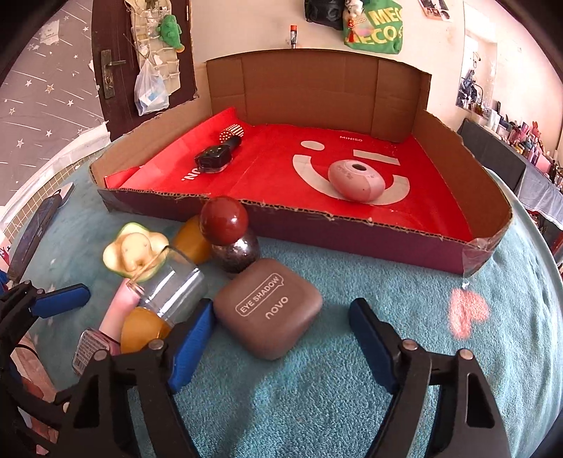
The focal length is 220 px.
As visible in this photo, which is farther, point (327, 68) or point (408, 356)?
point (327, 68)

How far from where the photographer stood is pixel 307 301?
105 millimetres

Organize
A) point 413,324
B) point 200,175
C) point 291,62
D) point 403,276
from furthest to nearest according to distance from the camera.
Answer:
point 291,62
point 200,175
point 403,276
point 413,324

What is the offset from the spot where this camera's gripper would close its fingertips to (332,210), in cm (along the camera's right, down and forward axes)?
(4.0, -6.4, 4.3)

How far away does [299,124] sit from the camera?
315 millimetres

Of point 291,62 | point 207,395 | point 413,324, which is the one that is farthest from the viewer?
point 291,62

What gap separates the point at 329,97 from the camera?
26.7cm

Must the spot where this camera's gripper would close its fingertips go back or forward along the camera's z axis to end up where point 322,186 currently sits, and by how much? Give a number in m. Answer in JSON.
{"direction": "forward", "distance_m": 0.065}

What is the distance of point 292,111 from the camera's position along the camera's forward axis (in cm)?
30.1

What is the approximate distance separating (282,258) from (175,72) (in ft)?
4.575

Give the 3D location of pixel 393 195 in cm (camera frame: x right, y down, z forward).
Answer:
(11.0, -4.9, 19.0)

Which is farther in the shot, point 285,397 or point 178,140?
point 178,140

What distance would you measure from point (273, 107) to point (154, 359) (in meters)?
0.361

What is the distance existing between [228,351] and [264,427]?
0.147 feet

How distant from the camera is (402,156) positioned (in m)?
0.254

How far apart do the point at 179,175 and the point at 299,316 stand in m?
0.201

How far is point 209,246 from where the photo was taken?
0.131 metres

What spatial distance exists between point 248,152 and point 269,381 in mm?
240

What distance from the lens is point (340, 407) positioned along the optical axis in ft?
0.263

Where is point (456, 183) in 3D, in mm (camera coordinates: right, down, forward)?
(162, -57, 146)

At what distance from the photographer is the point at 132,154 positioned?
0.651 ft

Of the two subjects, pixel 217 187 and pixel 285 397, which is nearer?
pixel 285 397

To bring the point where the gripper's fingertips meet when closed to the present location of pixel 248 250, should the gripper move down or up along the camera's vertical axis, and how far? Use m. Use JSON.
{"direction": "up", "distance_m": 0.033}

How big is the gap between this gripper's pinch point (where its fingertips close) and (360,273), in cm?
5.3

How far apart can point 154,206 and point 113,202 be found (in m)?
0.072

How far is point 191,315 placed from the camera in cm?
9.4

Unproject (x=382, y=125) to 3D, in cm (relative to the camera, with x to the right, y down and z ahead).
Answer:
(15.6, -18.6, 27.2)
